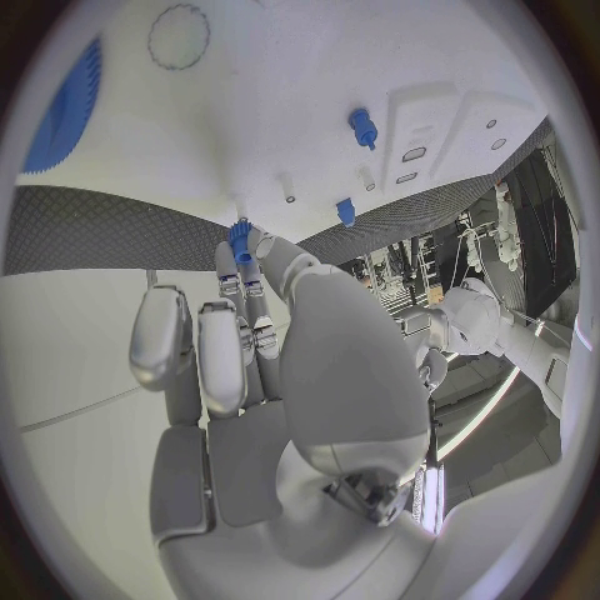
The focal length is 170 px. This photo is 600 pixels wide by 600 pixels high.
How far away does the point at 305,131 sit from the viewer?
0.288ft

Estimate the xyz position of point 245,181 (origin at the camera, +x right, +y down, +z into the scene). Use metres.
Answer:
(-0.038, -0.075, 0.117)

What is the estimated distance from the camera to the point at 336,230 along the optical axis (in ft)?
0.94

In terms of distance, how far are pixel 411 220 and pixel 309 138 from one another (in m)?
0.36

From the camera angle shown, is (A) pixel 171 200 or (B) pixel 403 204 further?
(B) pixel 403 204

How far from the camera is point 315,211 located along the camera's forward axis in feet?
0.65

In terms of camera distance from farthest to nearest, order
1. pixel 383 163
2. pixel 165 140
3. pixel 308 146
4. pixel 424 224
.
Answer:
pixel 424 224 → pixel 383 163 → pixel 308 146 → pixel 165 140

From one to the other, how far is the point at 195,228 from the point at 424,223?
51.9 centimetres

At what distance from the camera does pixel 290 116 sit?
0.07 m

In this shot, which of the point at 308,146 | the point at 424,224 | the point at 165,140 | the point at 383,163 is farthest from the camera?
the point at 424,224

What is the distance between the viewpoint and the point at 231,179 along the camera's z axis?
10.9 cm

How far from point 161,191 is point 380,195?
23.7 centimetres

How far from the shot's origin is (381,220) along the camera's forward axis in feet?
0.96

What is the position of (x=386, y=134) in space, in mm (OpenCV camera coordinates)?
(71, -102, 93)

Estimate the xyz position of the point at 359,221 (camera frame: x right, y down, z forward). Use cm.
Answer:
(11.4, -11.1, 27.2)

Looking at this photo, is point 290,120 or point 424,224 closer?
point 290,120

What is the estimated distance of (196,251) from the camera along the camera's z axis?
0.20 m

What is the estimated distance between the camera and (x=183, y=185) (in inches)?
3.70

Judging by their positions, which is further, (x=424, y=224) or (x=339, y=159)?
(x=424, y=224)

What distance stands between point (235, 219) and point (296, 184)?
0.07 meters

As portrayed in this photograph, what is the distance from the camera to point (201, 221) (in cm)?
14.5

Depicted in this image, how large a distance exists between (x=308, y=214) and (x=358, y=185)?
68mm

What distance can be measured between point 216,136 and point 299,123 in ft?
0.16
